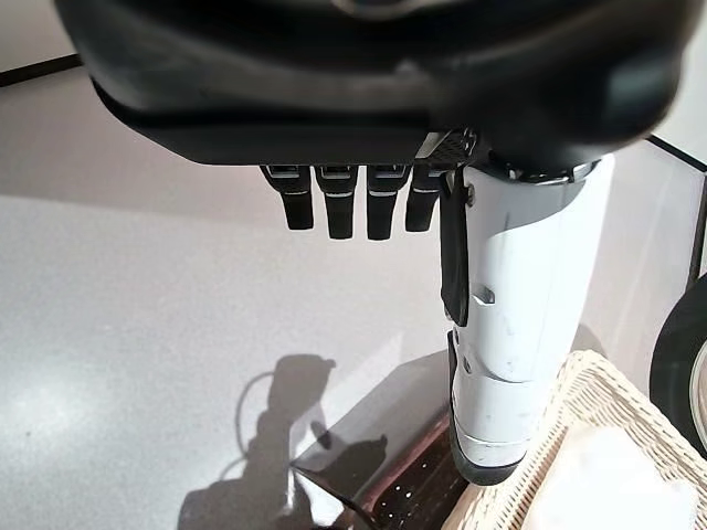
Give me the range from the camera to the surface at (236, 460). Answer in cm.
Close to 54.5 cm.
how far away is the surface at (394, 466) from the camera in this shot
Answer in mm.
I'd estimate 290 mm.
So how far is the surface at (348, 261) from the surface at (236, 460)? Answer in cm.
41.1 cm or so.
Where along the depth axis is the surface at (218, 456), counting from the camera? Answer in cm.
It's roughly 54.3 cm from the lens.
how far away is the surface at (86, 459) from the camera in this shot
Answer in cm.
Around 50.8 cm.
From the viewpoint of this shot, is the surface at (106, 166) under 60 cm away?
No.
